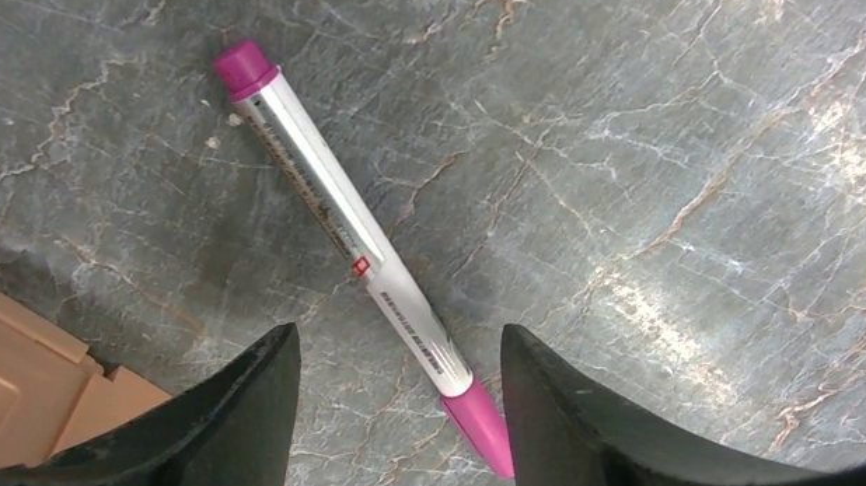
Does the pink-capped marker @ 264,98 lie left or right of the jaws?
Left
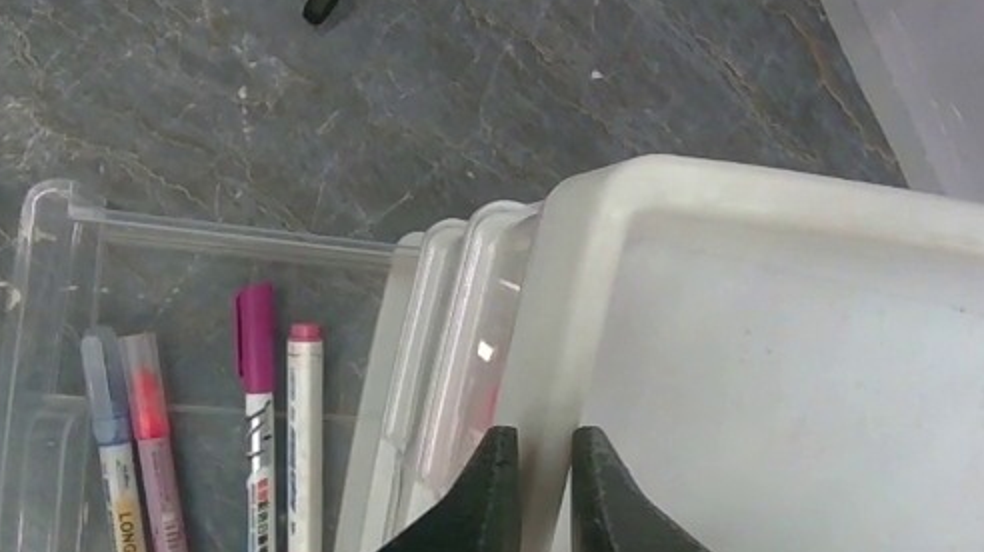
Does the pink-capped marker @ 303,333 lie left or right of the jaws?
Left
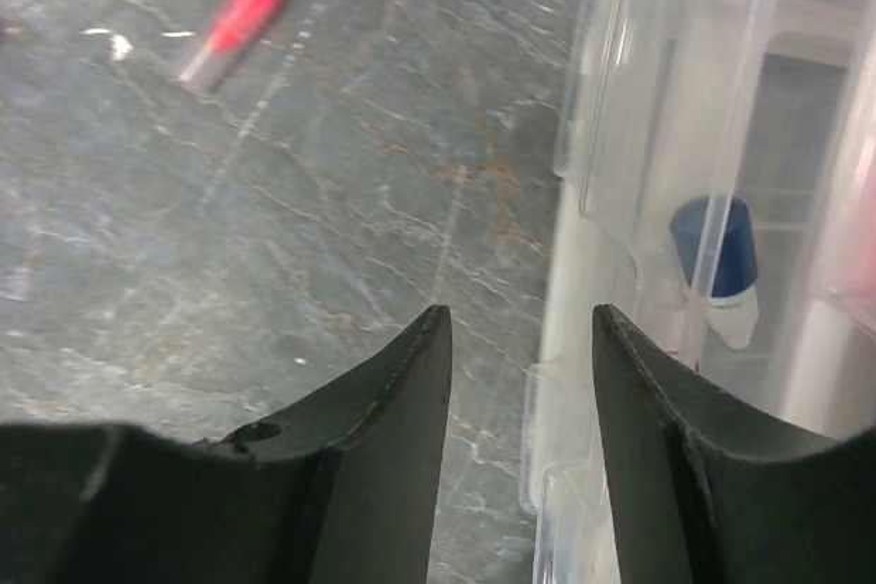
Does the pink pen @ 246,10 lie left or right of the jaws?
Left
